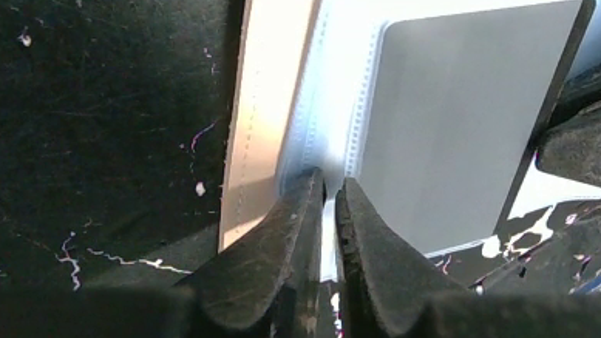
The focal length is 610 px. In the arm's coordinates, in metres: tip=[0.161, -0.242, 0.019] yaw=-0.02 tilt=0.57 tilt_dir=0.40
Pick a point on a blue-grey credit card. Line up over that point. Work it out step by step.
Blue-grey credit card: pixel (468, 119)
Going straight down, the gripper lands at: (313, 168)
Error right in the picture ≈ 0.040 m
Error up in the picture ≈ 0.008 m
Picture right, in the arm's axes = (cos(yaw), sin(yaw)) = (cos(-0.02), sin(-0.02)) = (1.000, -0.020)
Picture up, in the arm's axes = (-sin(yaw), cos(yaw)) = (0.020, 1.000)
Move = error right × picture right + error up × picture up = 0.040 × (1.000, -0.020) + 0.008 × (0.020, 1.000) = (0.040, 0.007) m
New position = tip + move = (0.161, -0.242) + (0.040, 0.007) = (0.201, -0.235) m
Length of the move = √(0.040² + 0.007²) = 0.041 m
Already lined up (within 0.02 m)? 0.041 ≥ 0.02, so no
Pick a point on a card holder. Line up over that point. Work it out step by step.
Card holder: pixel (271, 57)
Going straight down, the gripper lands at: (313, 168)
Error right in the picture ≈ -0.012 m
Error up in the picture ≈ 0.041 m
Picture right, in the arm's axes = (cos(yaw), sin(yaw)) = (cos(-0.02), sin(-0.02)) = (1.000, -0.020)
Picture up, in the arm's axes = (-sin(yaw), cos(yaw)) = (0.020, 1.000)
Move = error right × picture right + error up × picture up = -0.012 × (1.000, -0.020) + 0.041 × (0.020, 1.000) = (-0.011, 0.041) m
New position = tip + move = (0.161, -0.242) + (-0.011, 0.041) = (0.150, -0.201) m
Length of the move = √((-0.011)² + 0.041²) = 0.042 m
Already lined up (within 0.02 m)? 0.042 ≥ 0.02, so no
